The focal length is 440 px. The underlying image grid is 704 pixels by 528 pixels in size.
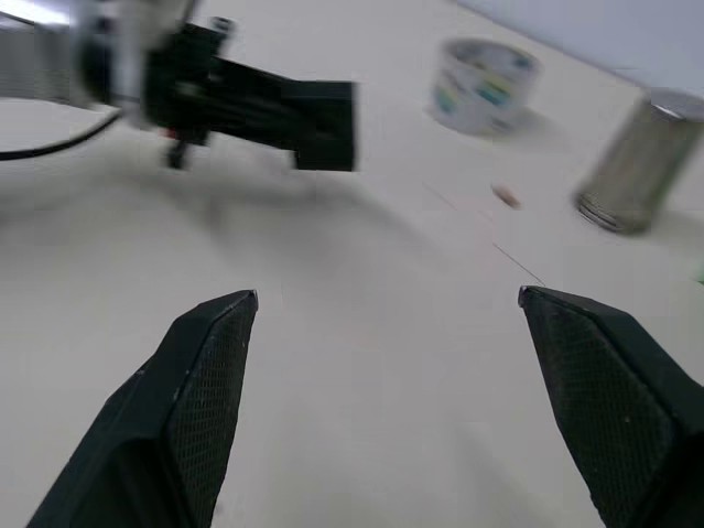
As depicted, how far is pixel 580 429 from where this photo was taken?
0.079 meters

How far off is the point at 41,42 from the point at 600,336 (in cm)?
27.0

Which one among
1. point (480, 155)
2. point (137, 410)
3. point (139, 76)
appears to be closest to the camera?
point (137, 410)

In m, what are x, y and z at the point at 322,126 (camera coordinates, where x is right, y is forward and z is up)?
(-0.018, 0.259, 0.082)

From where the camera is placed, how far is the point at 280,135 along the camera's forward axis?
257mm

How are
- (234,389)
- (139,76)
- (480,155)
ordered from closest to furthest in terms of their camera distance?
(234,389) < (139,76) < (480,155)

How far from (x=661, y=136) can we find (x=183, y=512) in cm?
34.3

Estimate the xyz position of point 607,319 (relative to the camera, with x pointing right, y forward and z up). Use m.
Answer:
(0.045, 0.077, -0.010)

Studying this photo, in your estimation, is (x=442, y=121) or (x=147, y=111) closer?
(x=147, y=111)

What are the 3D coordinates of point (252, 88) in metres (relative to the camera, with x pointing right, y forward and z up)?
(-0.055, 0.239, 0.097)

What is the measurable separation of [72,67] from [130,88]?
3.4cm

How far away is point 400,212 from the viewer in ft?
1.063

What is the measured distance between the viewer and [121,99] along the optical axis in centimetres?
22.7

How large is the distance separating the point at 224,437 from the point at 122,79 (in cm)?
20.9

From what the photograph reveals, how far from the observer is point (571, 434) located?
0.269 ft

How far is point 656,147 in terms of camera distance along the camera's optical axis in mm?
294

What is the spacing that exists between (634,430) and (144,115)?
24.9cm

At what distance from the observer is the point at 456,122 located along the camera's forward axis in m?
0.418

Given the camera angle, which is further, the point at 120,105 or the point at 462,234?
the point at 462,234

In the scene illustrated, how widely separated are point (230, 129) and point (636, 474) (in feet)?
0.798

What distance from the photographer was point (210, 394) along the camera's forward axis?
7.2cm

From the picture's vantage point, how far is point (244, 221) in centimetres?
29.1
